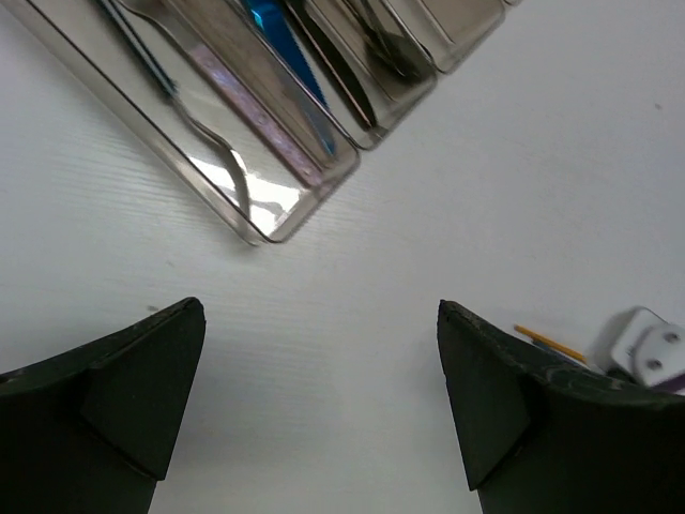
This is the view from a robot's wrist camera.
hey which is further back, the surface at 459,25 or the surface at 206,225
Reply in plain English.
Probably the surface at 459,25.
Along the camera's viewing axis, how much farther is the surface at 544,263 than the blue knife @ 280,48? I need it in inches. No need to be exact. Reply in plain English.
Something like 4 in.
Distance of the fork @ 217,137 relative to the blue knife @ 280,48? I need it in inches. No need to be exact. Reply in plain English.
I'd say 3 in.
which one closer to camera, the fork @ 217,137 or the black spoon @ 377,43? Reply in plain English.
The fork sits closer.
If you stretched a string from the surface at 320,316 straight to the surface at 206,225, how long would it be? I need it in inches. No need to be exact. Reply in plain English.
Around 4 in.
